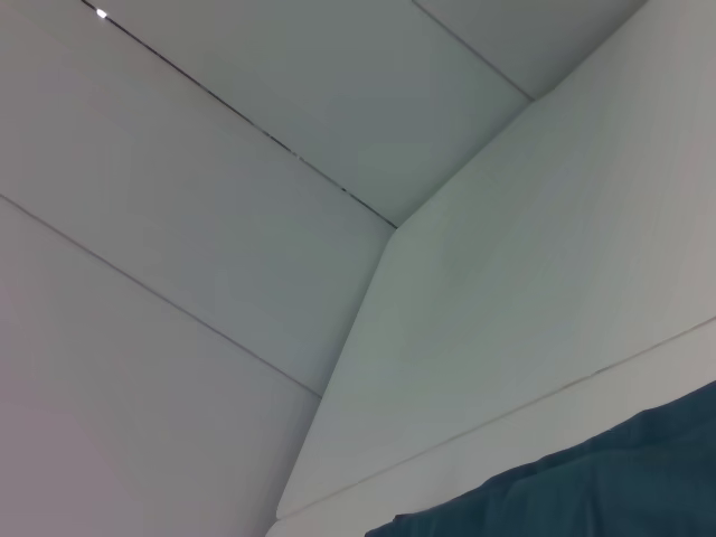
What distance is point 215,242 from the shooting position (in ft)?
3.644

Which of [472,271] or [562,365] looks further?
[472,271]

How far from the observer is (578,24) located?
0.892 m

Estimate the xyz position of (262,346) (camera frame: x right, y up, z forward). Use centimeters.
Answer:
(-16.1, -11.8, 107.0)

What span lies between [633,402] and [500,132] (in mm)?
699

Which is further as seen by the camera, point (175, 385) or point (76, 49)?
point (76, 49)

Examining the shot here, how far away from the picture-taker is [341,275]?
121.2 centimetres

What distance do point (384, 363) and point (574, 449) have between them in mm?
457

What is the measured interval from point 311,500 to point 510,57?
653 mm

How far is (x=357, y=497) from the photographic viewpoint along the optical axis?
71.7 centimetres

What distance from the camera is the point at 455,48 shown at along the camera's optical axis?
97.5 cm

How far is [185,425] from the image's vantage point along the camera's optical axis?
0.952 m

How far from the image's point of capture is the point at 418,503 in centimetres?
59.2

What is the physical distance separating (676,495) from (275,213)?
36.35 inches

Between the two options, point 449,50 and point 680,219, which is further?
point 449,50

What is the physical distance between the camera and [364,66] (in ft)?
3.435

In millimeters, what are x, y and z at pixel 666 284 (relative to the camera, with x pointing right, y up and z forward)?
(210, -9, 475)

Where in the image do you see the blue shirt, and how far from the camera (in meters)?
[582, 492], 0.423 meters
